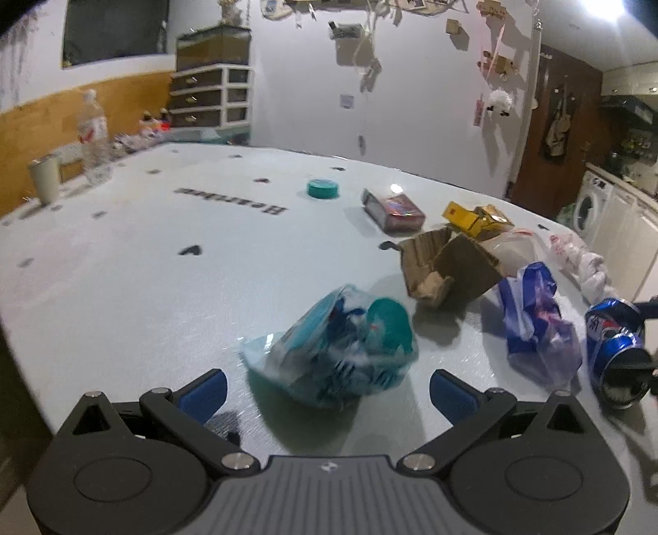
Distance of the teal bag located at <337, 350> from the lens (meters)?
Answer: 0.144 m.
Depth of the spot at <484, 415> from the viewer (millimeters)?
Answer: 78 mm.
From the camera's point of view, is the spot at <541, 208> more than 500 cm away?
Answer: No.
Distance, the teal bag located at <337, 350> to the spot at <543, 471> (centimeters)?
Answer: 10.7 cm.
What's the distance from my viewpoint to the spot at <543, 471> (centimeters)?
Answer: 4.6 cm.
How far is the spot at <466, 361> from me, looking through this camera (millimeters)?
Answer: 208 mm.
